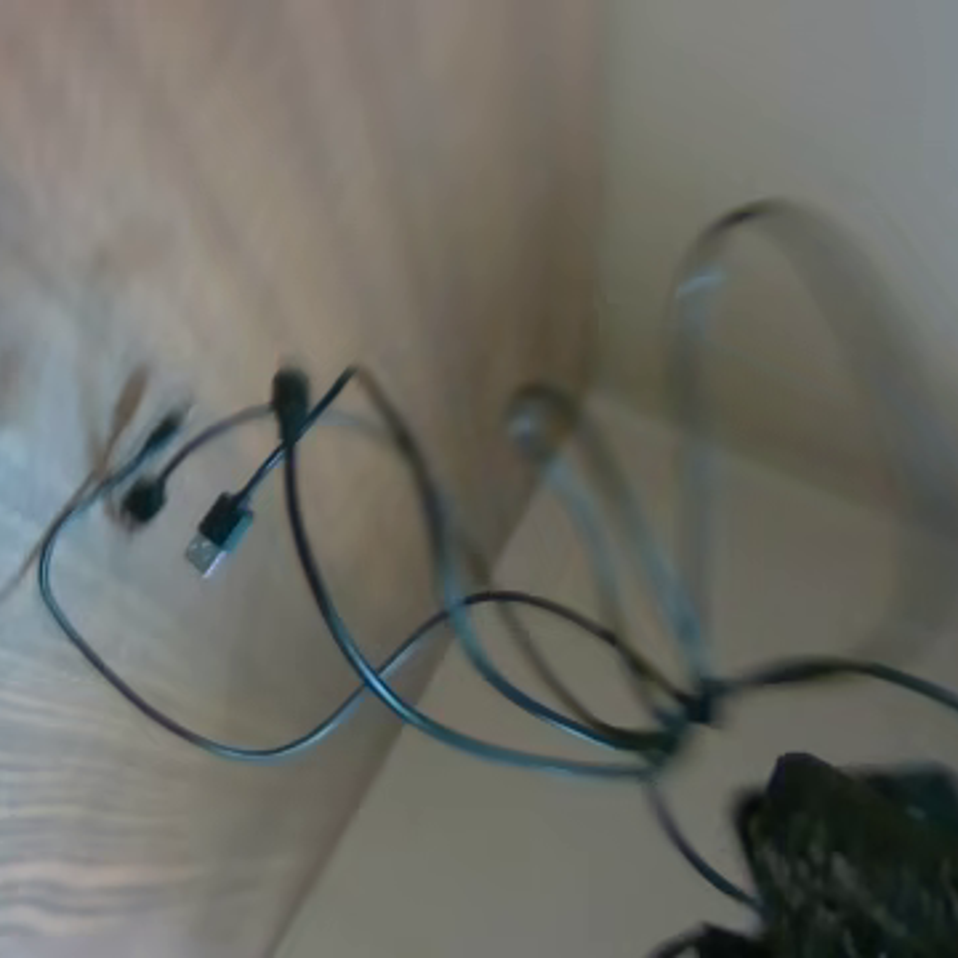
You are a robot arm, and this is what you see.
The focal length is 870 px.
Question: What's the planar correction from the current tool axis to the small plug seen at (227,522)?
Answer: left by 0.065 meters and down by 0.131 meters

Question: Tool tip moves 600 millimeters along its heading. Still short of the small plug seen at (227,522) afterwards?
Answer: no

